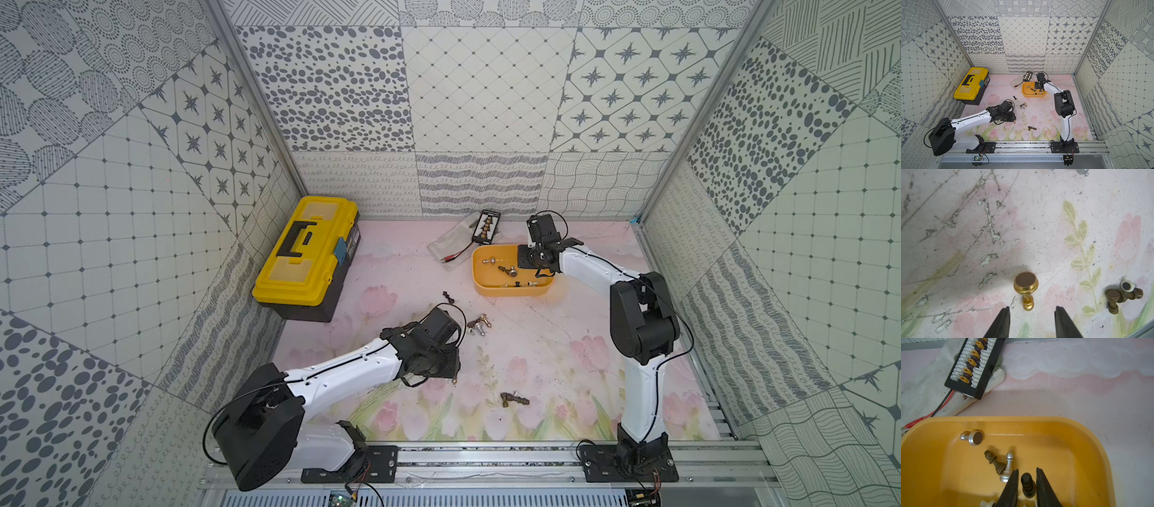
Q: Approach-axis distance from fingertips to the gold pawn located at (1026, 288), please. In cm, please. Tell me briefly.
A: About 2.7 centimeters, forward only.
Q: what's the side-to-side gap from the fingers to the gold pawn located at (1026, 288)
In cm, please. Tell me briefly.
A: Around 0.6 centimeters left.
